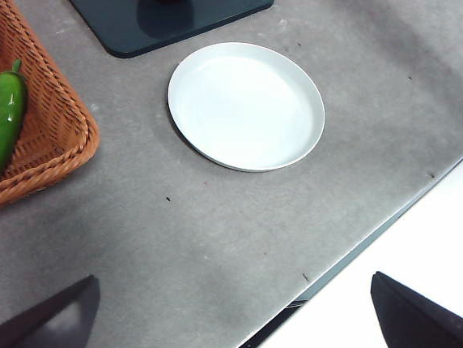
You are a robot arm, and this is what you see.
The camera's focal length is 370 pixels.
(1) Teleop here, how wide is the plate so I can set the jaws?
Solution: Somewhere near 186 mm.
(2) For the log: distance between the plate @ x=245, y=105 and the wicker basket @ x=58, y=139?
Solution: Somewhere around 208 mm.
